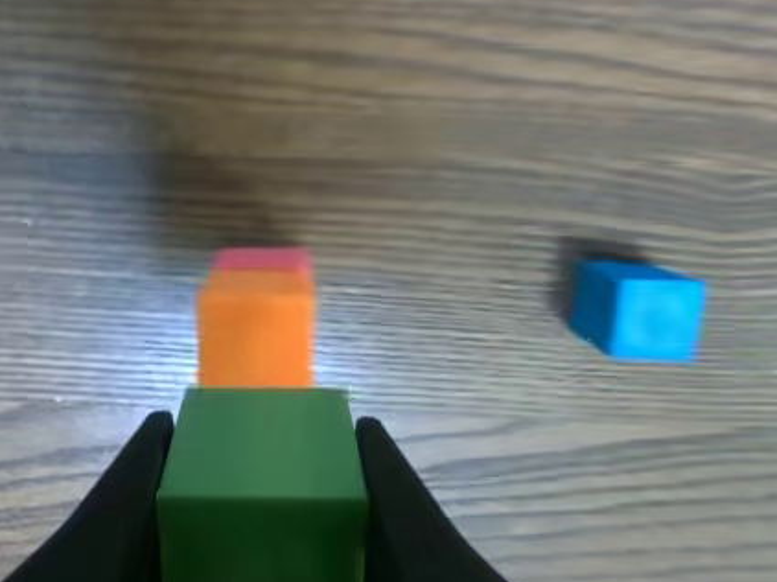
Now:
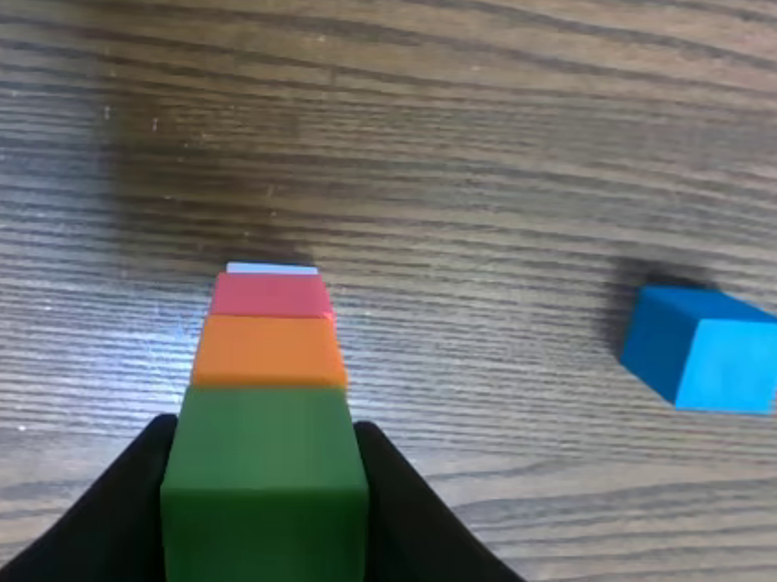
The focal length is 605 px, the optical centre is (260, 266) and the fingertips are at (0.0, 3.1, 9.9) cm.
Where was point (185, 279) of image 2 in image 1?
[195, 264]
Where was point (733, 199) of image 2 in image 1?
[651, 185]
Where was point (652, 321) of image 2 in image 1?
[592, 290]
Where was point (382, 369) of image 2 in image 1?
[366, 340]
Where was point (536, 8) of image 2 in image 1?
[471, 34]
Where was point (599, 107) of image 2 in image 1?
[530, 112]
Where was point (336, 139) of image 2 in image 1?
[317, 144]
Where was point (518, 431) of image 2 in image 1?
[486, 394]
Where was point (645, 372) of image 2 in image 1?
[593, 338]
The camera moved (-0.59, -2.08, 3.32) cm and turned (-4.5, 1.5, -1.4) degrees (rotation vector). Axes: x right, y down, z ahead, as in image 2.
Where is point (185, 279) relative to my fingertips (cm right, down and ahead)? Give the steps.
In image 1: (195, 264)
Lens distortion: small
Without the rotation = (195, 264) rotated by (4.5, -1.5, 1.4) degrees = (179, 214)
Disparity in y = 214 - 279 = -65 px
Pixels from centre = 214 - 266 = -52 px
Depth = (focal length × move down - pixels from centre × move ahead) / disparity = (605 × (-2.08) - (-52) × 3.32) / (-65) = (-1258.4 - (-172.64)) / (-65) = -1085.76 / (-65) = 16.7 cm
Right of the camera = (x - centre x) × depth / focal length = (185 - 260) × 16.7 / 605 = -2.1 cm
Down from the camera = (y - centre y) × depth / focal length = (279 - 266) × 16.7 / 605 = 0.4 cm
From the fingertips = (right, down, depth) - fingertips = (-2.1, 0.4, 16.7) - (0.0, 3.1, 9.9) = (-2.1, -2.7, 6.8) cm
Between the fingers? no
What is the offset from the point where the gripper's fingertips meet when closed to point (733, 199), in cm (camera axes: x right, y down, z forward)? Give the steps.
In image 1: (651, 185)
Lens distortion: small
Without the rotation = (651, 185) rotated by (4.5, -1.5, 1.4) degrees = (636, 147)
Disparity in x = 636 - 733 = -97 px
Pixels from centre = 636 - 260 = 376 px
Depth = (focal length × move right - pixels from centre × move ahead) / disparity = (605 × (-0.59) - 376 × 3.32) / (-97) = (-356.95 - 1248.32) / (-97) = -1605.27 / (-97) = 16.5 cm
Right of the camera = (x - centre x) × depth / focal length = (733 - 260) × 16.5 / 605 = 12.9 cm
Down from the camera = (y - centre y) × depth / focal length = (199 - 266) × 16.5 / 605 = -1.8 cm
From the fingertips = (right, down, depth) - fingertips = (12.9, -1.8, 16.5) - (0.0, 3.1, 9.9) = (12.9, -4.9, 6.6) cm
Between the fingers? no
